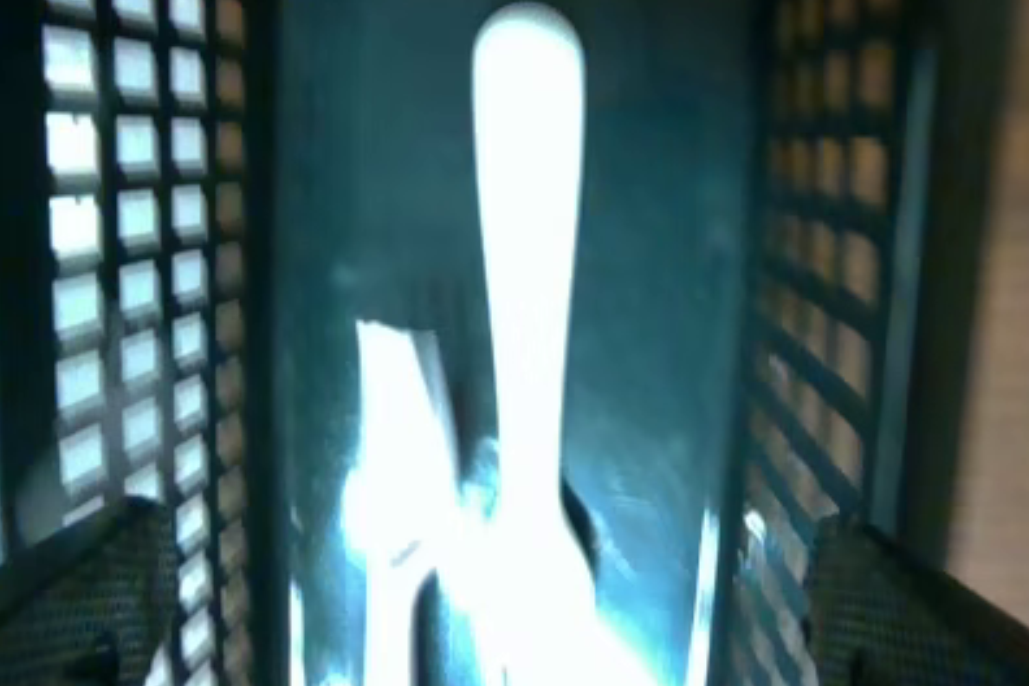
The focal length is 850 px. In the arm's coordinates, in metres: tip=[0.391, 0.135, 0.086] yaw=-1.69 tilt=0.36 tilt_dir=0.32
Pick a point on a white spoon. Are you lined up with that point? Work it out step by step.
White spoon: at (528, 50)
Going straight down, the gripper lands at: (550, 385)
Offset right in the picture ≈ -0.005 m
Offset up in the picture ≈ 0.070 m
Picture right, in the arm's axes = (cos(yaw), sin(yaw)) = (cos(-1.69), sin(-1.69)) = (-0.119, -0.993)
Picture up, in the arm's axes = (-sin(yaw), cos(yaw)) = (0.993, -0.119)
Move = offset right · picture right + offset up · picture up = -0.005 · (-0.119, -0.993) + 0.070 · (0.993, -0.119) = (0.070, -0.003) m
Goal = tip + move = (0.391, 0.135) + (0.070, -0.003) = (0.461, 0.132) m
Length of the move = √(0.070² + (-0.003)²) = 0.070 m
Lined up (within 0.02 m)? 0.070 ≥ 0.02, so no
